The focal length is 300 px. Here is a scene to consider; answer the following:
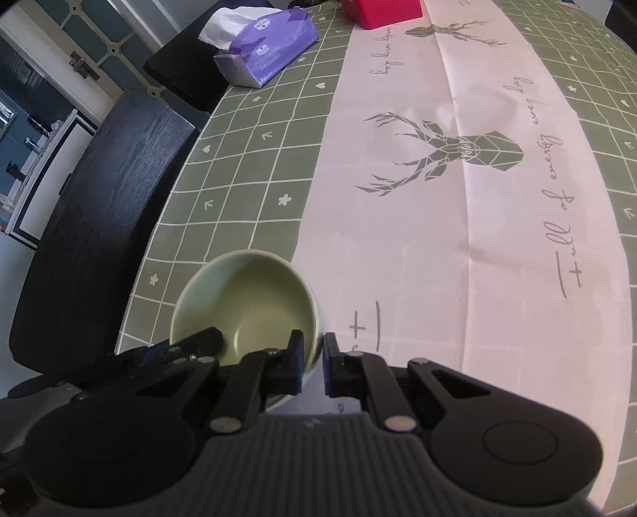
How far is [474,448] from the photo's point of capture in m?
0.04

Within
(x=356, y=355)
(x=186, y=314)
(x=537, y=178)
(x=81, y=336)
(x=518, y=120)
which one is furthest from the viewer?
(x=81, y=336)

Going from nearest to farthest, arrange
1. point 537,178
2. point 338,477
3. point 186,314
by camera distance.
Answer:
point 338,477 → point 186,314 → point 537,178

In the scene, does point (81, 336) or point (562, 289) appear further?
point (81, 336)

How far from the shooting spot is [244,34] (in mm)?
336

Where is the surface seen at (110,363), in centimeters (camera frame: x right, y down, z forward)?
(-12.1, 5.7, 14.1)

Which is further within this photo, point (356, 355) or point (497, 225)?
point (497, 225)

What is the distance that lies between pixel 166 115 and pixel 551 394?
559 millimetres

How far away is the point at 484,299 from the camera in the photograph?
184mm

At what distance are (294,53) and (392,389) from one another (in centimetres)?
48.9

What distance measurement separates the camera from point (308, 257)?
0.811 ft

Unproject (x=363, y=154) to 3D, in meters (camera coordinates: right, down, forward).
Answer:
(0.047, -0.108, 0.269)

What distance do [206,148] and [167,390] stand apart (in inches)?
14.62

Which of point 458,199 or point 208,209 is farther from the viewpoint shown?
point 208,209

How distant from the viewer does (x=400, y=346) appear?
0.638 feet

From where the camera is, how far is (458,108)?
0.25m

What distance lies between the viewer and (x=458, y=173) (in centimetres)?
22.6

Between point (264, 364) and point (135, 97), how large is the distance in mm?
454

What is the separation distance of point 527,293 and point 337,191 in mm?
181

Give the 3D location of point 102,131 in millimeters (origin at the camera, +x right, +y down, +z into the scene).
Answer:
(-305, -195, 315)

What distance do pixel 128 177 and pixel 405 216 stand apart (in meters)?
0.37

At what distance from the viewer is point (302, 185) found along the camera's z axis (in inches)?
11.03

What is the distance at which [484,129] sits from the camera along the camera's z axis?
0.23 metres
